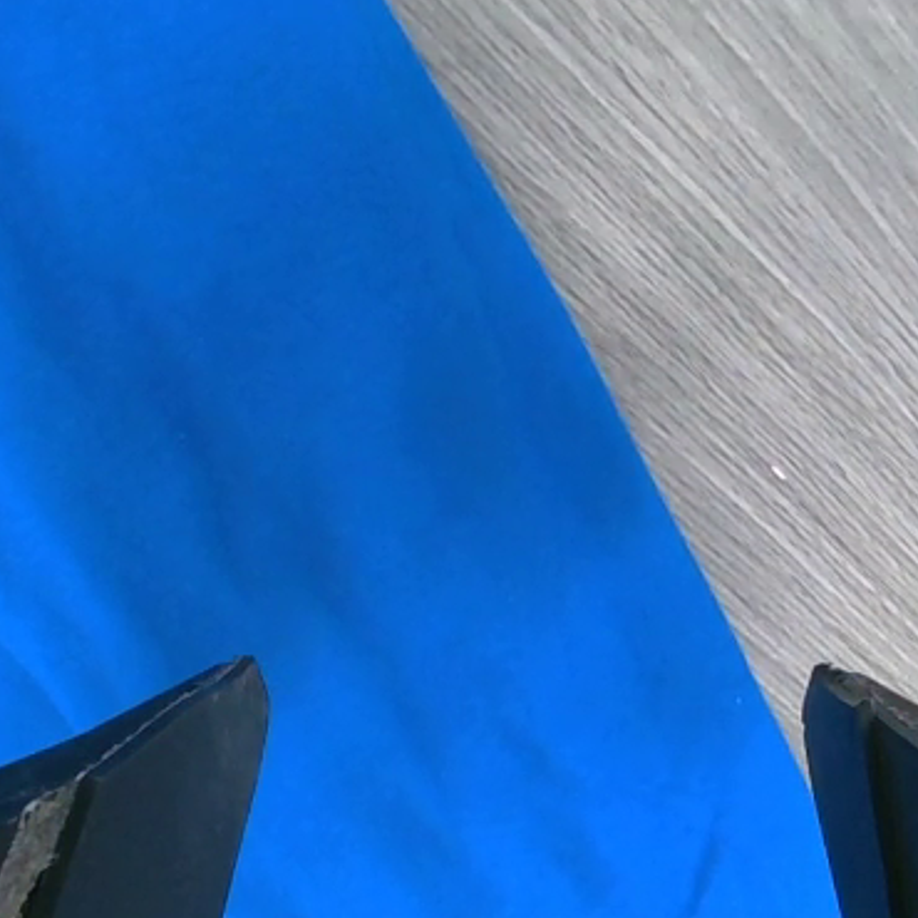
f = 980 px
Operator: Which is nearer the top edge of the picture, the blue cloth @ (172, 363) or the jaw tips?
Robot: The blue cloth @ (172, 363).
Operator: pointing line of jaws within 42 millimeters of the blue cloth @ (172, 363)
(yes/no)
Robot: No.
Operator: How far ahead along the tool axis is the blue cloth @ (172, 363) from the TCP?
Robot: 0.064 meters.
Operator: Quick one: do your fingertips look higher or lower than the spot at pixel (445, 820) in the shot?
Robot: Higher.
